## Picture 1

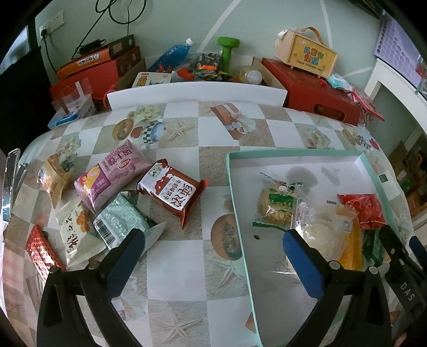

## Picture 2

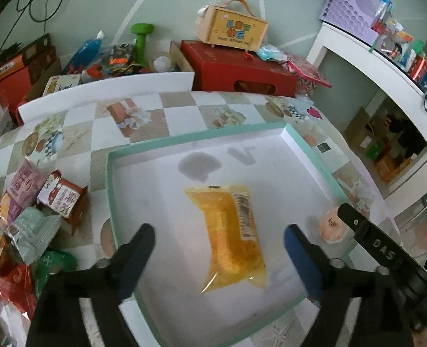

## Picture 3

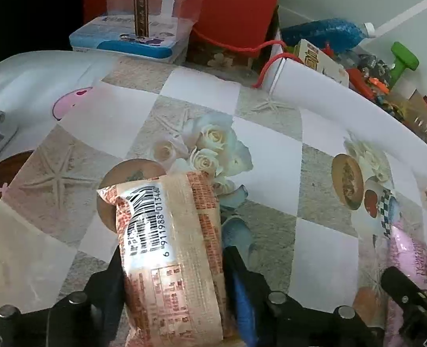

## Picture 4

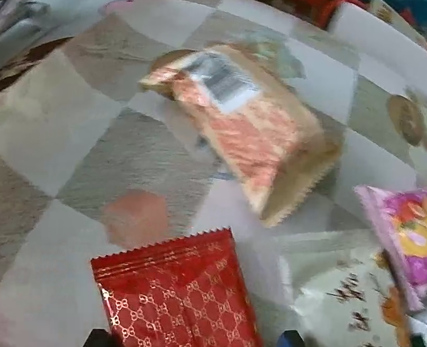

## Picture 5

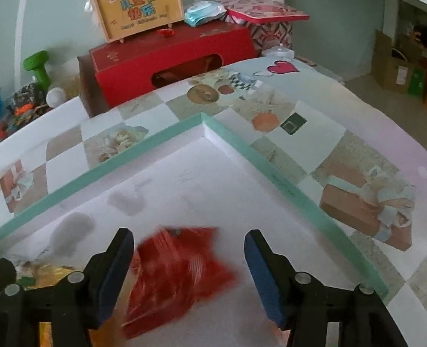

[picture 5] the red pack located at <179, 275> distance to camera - 5.9 inches.
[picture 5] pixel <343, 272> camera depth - 5.3 inches.
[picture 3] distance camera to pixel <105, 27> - 10.0 inches.
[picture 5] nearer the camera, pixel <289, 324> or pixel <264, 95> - Pixel <289, 324>.
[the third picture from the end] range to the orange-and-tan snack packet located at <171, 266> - 3.6 inches.
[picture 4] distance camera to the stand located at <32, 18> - 8.3 inches.
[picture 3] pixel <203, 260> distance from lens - 3.7 inches.
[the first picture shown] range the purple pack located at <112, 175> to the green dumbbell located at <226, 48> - 20.4 inches.
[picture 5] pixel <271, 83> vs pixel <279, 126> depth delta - 2.7 inches.
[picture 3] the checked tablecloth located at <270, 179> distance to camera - 6.6 inches.
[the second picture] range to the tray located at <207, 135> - 9.7 inches.
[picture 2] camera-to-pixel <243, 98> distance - 14.3 inches.
